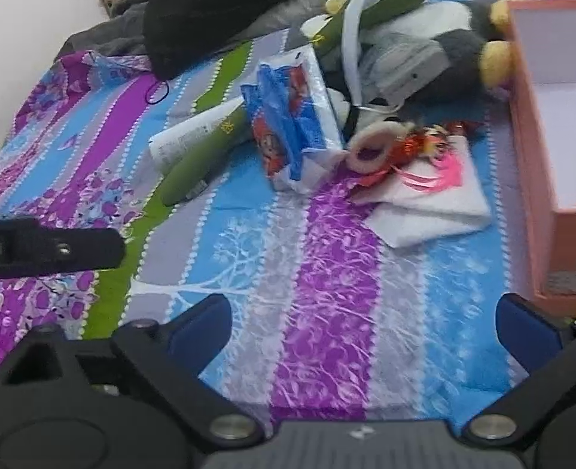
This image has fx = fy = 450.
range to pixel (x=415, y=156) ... 42.3 centimetres
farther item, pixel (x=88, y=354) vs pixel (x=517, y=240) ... pixel (x=517, y=240)
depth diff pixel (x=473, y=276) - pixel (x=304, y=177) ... -11.5 centimetres
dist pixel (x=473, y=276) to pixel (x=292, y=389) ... 17.2 centimetres
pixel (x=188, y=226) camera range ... 49.2 centimetres
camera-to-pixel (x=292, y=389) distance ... 33.9 centimetres
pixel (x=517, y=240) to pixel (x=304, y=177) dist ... 21.9 centimetres
